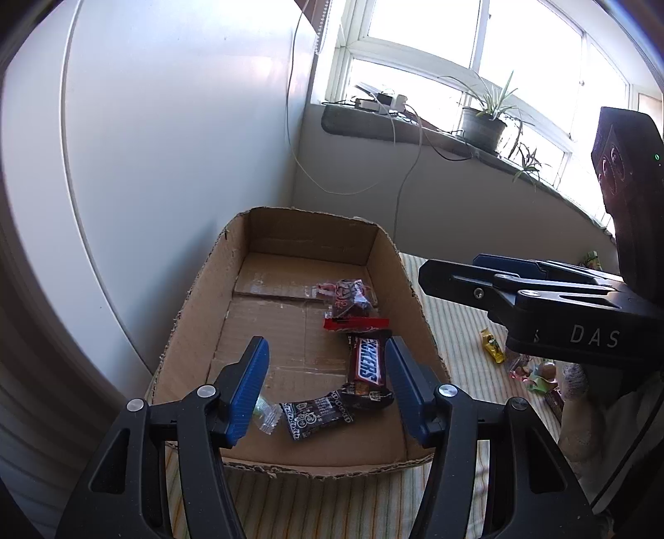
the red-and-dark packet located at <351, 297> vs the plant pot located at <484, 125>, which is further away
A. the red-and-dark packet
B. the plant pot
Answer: B.
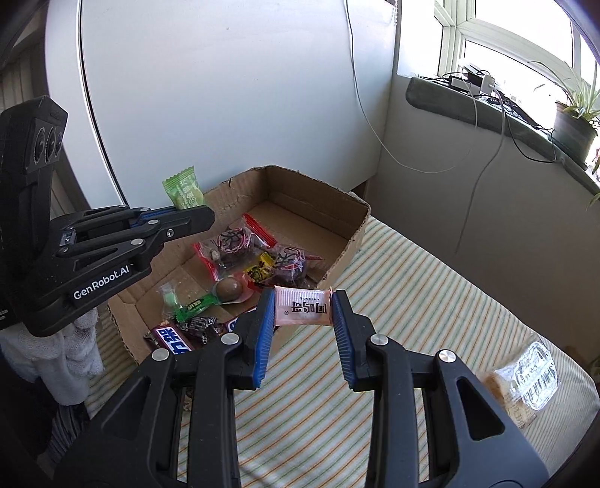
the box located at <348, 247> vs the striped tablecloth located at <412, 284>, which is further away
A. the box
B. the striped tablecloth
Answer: B.
